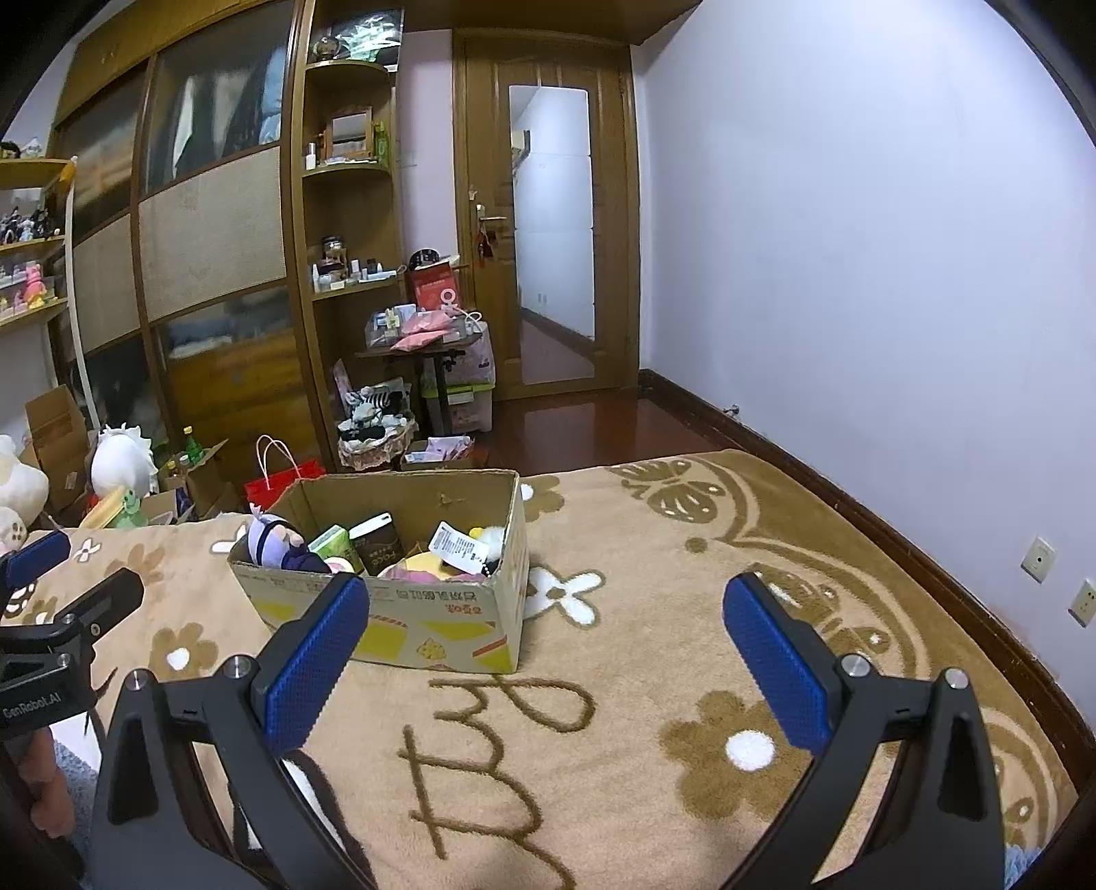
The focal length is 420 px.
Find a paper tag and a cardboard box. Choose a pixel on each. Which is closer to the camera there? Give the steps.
Paper tag: at (462, 551), depth ≈ 34.9 cm
Cardboard box: at (466, 628), depth ≈ 26.9 cm
Depths: 26.9 < 34.9
Closer: cardboard box
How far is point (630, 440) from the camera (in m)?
1.693
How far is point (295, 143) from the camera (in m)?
0.864
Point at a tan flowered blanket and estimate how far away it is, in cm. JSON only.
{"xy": [633, 758], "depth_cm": 22.2}
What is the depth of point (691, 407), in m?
1.824
